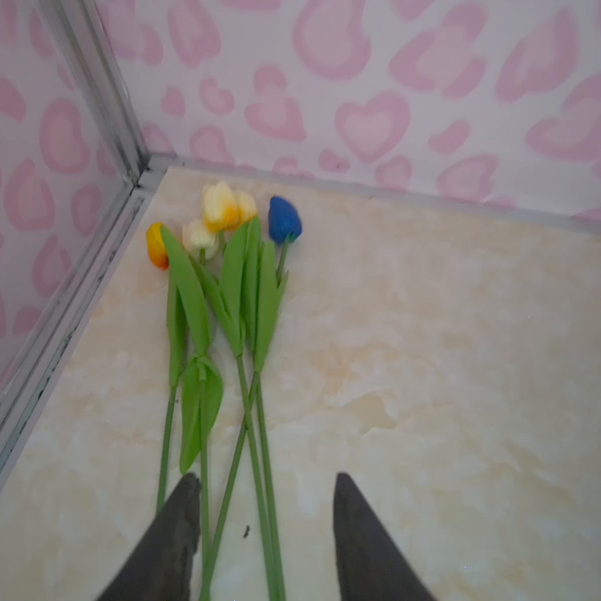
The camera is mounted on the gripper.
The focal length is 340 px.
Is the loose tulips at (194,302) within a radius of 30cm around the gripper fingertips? yes
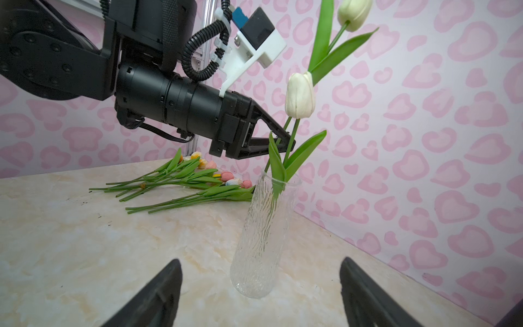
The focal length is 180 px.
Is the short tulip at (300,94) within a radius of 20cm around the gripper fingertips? yes
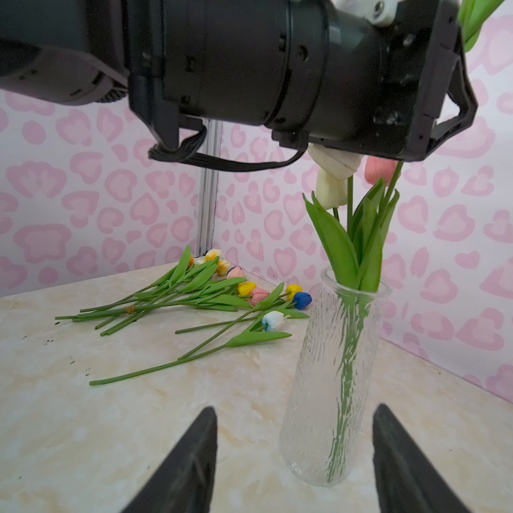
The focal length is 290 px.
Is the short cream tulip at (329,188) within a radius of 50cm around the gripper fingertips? yes
